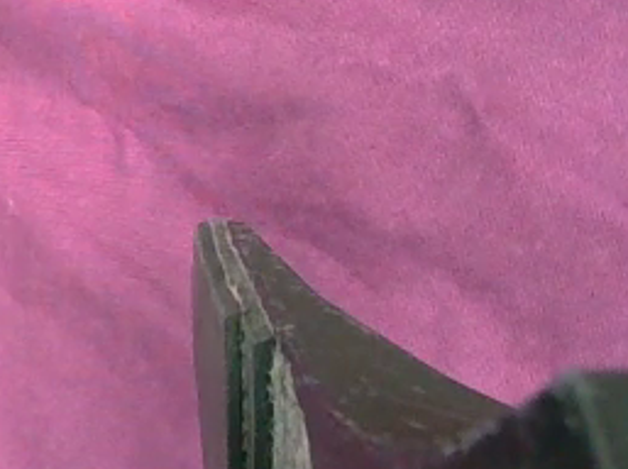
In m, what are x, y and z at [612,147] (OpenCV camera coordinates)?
(0.063, -0.019, 0.219)

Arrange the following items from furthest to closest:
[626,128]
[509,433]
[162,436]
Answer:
[162,436]
[626,128]
[509,433]

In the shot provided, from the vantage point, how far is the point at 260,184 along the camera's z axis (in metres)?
0.231

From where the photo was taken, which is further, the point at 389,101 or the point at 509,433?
the point at 389,101

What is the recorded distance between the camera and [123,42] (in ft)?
0.765

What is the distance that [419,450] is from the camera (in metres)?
0.049

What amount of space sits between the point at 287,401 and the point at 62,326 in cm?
17.3

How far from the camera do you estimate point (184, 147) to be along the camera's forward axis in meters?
0.233

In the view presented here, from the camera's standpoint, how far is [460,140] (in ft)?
0.733

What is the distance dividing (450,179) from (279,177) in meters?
0.039

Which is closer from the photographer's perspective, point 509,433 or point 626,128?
point 509,433

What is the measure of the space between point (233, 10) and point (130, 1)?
2.6 cm

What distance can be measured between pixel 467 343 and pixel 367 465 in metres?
0.173

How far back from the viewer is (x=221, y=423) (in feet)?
0.398

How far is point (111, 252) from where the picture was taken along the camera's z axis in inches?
9.39

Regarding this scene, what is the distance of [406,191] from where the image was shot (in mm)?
226

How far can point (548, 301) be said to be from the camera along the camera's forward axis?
223 millimetres

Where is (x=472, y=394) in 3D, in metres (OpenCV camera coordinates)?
(0.013, 0.013, 0.086)

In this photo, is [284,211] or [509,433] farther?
[284,211]

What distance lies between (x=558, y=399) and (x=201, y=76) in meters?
0.197

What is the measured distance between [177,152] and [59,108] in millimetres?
34

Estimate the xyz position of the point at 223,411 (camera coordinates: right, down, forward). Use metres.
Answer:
(-0.011, 0.022, 0.121)

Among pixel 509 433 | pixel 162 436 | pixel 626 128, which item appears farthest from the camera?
pixel 162 436
